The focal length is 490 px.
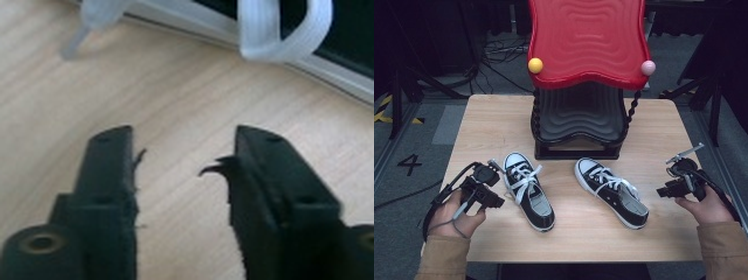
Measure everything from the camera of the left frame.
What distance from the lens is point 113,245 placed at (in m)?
0.082

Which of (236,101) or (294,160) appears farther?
(236,101)

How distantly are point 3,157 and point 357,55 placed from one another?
0.396ft

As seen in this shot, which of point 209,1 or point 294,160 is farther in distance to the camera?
point 209,1

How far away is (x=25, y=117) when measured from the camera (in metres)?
0.164

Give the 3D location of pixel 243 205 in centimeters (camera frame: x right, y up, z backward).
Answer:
(1.2, -1.4, -10.4)

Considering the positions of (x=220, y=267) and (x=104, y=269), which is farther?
(x=220, y=267)

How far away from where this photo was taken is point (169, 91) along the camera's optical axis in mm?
172

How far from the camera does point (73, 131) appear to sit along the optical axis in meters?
0.167

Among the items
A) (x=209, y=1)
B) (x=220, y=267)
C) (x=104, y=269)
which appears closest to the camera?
(x=104, y=269)

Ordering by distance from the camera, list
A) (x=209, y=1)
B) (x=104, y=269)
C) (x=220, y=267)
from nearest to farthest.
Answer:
(x=104, y=269) → (x=209, y=1) → (x=220, y=267)

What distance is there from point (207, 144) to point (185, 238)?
1.35 inches

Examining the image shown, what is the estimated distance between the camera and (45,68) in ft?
0.542

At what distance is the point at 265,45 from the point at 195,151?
0.159 ft

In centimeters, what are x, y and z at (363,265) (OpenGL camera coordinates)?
(2.6, -1.9, -7.2)

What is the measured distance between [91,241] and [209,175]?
95mm

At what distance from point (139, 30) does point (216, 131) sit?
0.144 feet

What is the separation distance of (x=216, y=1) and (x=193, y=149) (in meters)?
0.050

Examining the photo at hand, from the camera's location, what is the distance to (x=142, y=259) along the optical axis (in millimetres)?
169

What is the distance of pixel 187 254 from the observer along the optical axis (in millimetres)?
172

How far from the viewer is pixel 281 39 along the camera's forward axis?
5.43 inches

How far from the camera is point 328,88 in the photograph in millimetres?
180

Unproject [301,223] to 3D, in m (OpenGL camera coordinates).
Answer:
(0.019, -0.014, -0.082)
